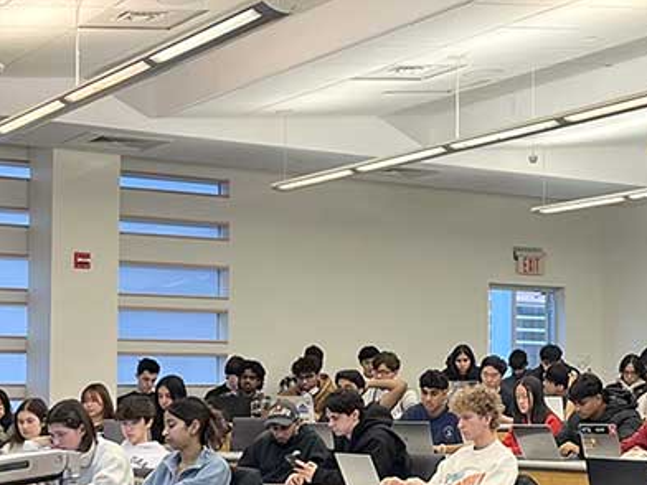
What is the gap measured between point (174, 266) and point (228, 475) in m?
8.27

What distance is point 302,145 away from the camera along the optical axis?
45.1ft

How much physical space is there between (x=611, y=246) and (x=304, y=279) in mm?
4081

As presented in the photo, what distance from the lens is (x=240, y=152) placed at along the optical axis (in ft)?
46.0

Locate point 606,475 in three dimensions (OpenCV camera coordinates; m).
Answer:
(1.06, 0.87, 5.67)

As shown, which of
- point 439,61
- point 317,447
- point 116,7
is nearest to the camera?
point 317,447

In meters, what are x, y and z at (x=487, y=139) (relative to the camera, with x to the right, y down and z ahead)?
(1.19, -0.75, 11.11)

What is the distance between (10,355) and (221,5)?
17.8 feet

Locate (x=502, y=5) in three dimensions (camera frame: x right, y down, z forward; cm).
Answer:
(109, -143, 931)

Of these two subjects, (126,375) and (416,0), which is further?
(126,375)

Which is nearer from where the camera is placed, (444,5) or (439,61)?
(444,5)

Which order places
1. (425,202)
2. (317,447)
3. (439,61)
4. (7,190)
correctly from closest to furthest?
(317,447) → (439,61) → (7,190) → (425,202)

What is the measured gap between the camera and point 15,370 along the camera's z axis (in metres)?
13.8

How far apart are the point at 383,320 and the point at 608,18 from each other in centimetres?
662

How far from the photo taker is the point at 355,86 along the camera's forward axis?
12.1m

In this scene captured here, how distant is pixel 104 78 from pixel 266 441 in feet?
7.96

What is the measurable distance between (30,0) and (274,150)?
4931mm

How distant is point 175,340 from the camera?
14759 mm

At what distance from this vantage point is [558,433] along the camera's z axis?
11.0 m

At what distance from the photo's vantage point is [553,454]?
30.1 ft

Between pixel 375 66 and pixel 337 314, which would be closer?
pixel 375 66

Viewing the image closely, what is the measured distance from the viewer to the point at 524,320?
17.2 meters

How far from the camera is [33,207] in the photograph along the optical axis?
45.5 ft
